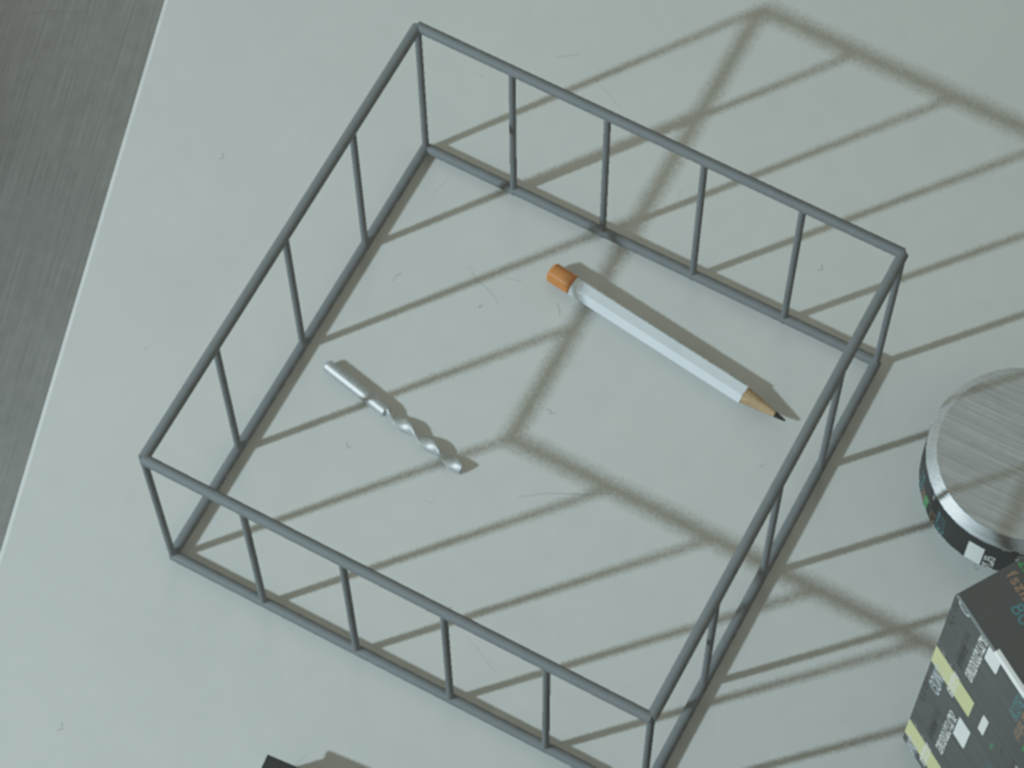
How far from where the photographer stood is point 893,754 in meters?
1.28

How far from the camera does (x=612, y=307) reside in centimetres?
135.5

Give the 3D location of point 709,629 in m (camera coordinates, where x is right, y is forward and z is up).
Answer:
(0.079, 1.224, -0.098)

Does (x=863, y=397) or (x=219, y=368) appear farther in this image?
(x=863, y=397)

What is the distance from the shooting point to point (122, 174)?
1.39 meters

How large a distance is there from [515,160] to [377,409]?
127mm

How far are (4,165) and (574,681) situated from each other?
1.22 m

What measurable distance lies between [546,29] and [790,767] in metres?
0.37

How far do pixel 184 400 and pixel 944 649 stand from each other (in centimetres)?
31.7

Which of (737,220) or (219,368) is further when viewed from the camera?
(737,220)

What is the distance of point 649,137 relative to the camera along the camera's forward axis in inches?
50.06

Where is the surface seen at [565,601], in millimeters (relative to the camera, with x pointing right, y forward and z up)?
(23, 1309, -93)

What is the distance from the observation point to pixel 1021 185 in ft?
4.55

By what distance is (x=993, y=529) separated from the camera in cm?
128.3

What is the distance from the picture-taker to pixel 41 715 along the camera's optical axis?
129.0 centimetres

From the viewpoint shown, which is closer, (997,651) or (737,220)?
(997,651)

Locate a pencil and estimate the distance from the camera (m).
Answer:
(657, 339), 1.349 m

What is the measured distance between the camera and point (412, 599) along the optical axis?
46.85 inches
